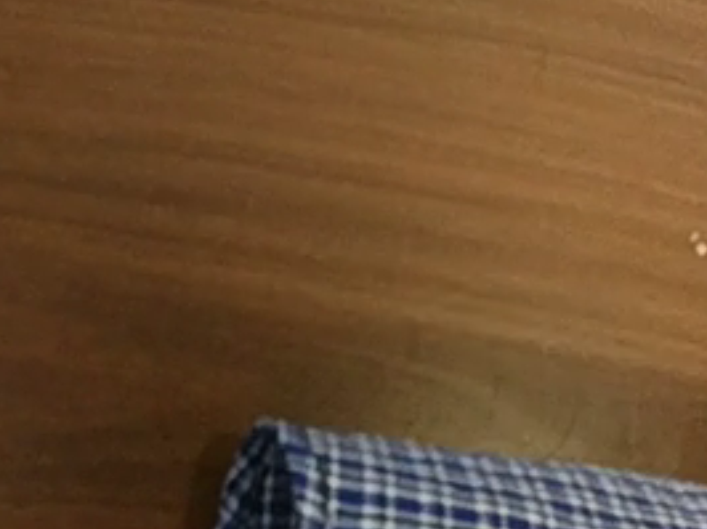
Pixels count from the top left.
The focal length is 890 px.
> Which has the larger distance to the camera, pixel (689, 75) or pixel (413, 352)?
pixel (689, 75)
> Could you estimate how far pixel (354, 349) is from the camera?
181mm
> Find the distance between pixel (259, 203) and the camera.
189mm
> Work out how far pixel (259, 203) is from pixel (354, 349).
37mm
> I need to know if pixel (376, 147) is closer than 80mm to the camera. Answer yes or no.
no
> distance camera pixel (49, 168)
185mm
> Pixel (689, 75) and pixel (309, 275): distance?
119mm
